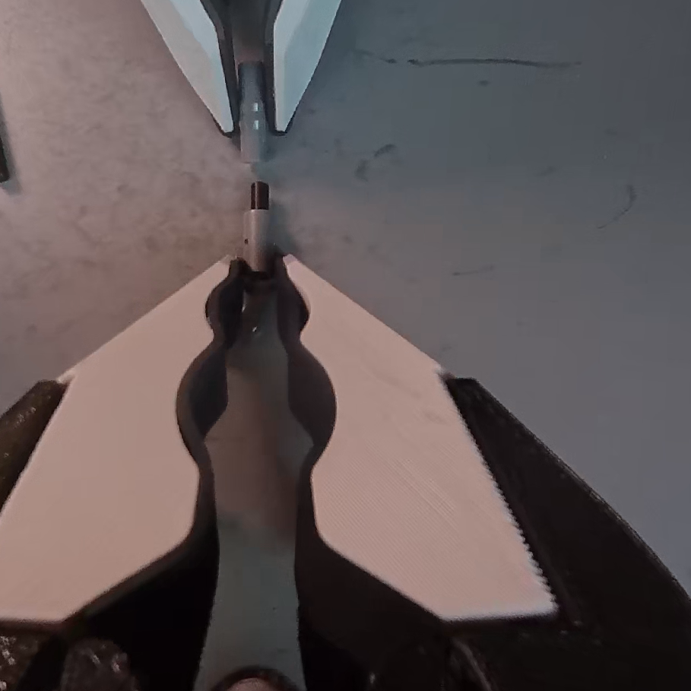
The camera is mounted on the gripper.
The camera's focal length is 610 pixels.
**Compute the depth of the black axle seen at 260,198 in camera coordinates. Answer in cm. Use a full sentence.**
The black axle seen at 260,198 appears at a camera distance of 14.9 cm.

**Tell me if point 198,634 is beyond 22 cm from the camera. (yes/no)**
no

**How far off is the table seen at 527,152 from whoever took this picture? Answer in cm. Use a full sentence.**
The distance between the lens and the table seen at 527,152 is 16.6 cm.

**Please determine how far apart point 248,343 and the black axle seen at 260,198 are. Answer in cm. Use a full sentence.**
The distance of point 248,343 from the black axle seen at 260,198 is about 3.6 cm.

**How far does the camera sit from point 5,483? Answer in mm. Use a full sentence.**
From the lens, point 5,483 is about 74 mm away.

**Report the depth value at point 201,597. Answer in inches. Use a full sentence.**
The range from the camera to point 201,597 is 2.9 in.

